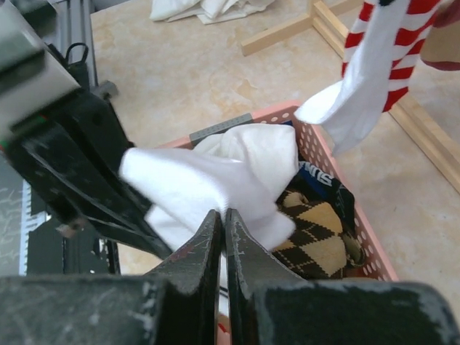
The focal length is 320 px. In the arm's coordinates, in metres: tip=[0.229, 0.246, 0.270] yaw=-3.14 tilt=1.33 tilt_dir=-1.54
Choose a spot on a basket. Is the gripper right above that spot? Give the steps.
Basket: at (277, 115)
Where the gripper would land: (256, 284)
Offset right in the image ≈ 0.036 m
Offset up in the image ≈ 0.187 m
Image right, in the arm's axes = (cos(yaw), sin(yaw)) = (cos(-3.14), sin(-3.14)) = (-1.000, -0.002)
Image up, in the arm's axes = (-sin(yaw), cos(yaw)) = (0.002, -1.000)
Move = offset right × image right + offset up × image up = 0.036 × (-1.000, -0.002) + 0.187 × (0.002, -1.000) = (-0.036, -0.187) m
New position = tip + move = (0.229, 0.246) + (-0.036, -0.187) = (0.193, 0.059) m
Distance to move = √((-0.036)² + (-0.187)²) = 0.190 m
Lined up (within 0.02 m)? 0.190 ≥ 0.02, so no
